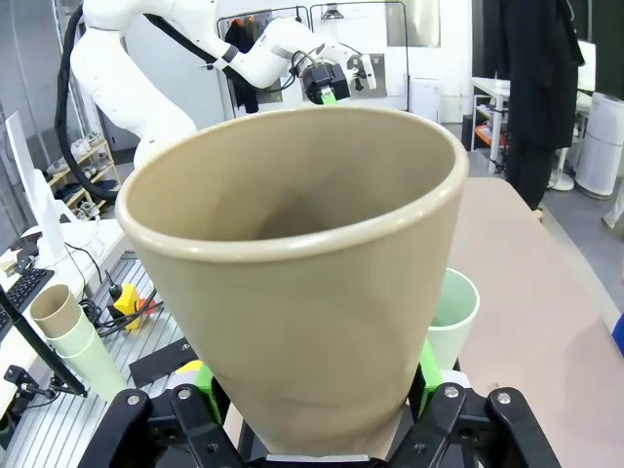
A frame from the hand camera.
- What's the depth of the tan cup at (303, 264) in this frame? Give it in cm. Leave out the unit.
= 5.6
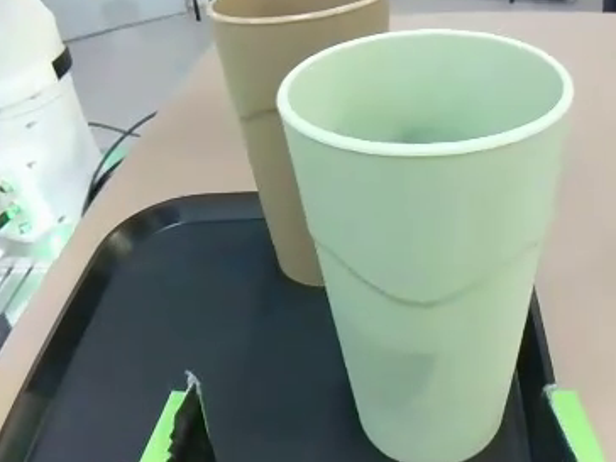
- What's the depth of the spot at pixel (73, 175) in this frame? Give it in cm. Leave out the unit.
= 66.2
